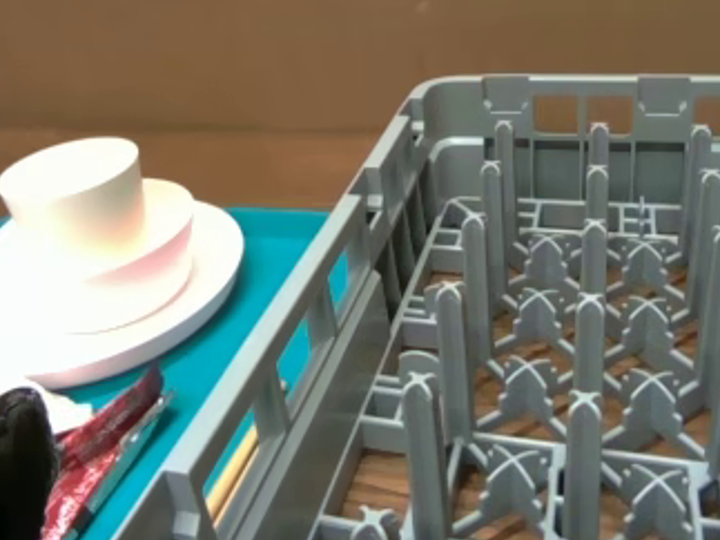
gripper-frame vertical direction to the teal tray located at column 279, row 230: down
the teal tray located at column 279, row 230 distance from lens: 491 mm
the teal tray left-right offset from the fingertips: 80 mm left
